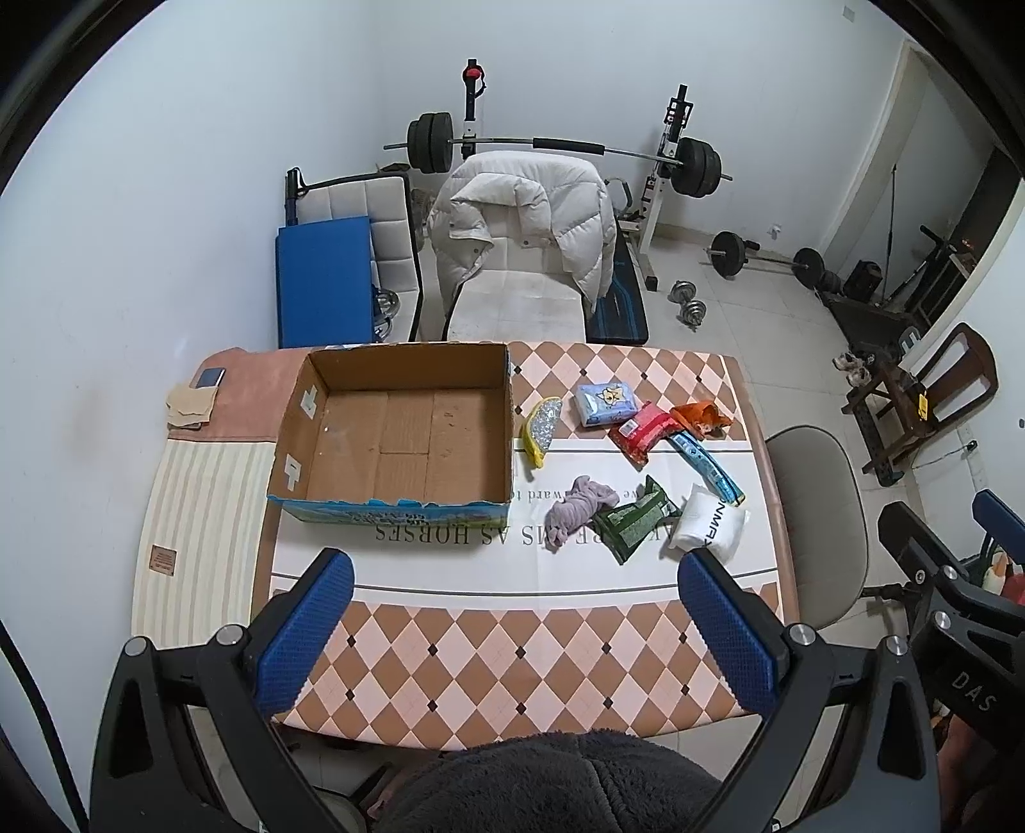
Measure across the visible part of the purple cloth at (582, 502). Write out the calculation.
True size ≈ 11.1 cm
Edge pixels: (544, 531), (605, 485)
Apparent size = √((605 − 544)² + (531 − 485)²) = 76 px
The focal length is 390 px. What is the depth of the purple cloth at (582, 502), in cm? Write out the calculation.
Depth = focal length × true size / apparent size = 390 × 11.1 / 76 = 57.0 cm
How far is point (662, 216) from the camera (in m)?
2.070
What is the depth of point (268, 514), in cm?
54.4
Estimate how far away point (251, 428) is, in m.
0.618
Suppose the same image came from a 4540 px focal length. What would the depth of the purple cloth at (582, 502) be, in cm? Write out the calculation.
Depth = focal length × true size / apparent size = 4540 × 11.1 / 76 = 663.1 cm
